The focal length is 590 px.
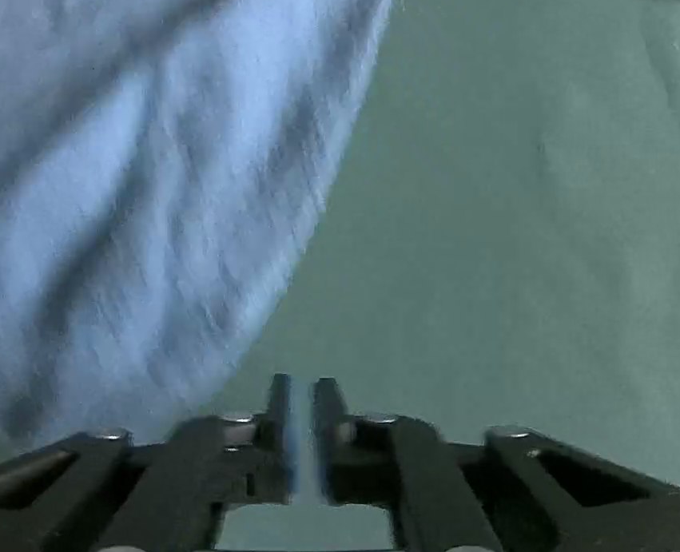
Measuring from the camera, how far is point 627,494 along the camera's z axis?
0.071 m

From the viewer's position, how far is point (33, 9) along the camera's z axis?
1.072ft

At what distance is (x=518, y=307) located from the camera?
0.589ft

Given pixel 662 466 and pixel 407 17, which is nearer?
pixel 662 466

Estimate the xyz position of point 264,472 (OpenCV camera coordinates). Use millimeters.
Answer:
(-12, 33, 94)

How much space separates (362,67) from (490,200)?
88 millimetres

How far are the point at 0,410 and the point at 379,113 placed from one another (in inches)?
7.14

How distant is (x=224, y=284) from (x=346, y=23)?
14.6 centimetres

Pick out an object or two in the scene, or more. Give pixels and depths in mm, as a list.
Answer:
- table (579,203): 195 mm

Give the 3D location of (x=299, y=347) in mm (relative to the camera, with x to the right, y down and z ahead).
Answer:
(-13, 22, 183)

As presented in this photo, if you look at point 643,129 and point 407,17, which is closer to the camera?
point 643,129

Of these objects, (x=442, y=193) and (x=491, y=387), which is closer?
(x=491, y=387)

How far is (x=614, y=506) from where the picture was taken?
0.064 metres

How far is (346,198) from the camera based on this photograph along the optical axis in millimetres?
210

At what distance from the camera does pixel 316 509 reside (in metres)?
0.156

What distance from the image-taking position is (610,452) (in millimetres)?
153

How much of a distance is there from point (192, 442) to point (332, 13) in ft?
0.775

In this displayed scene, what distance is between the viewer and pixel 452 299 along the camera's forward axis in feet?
0.605
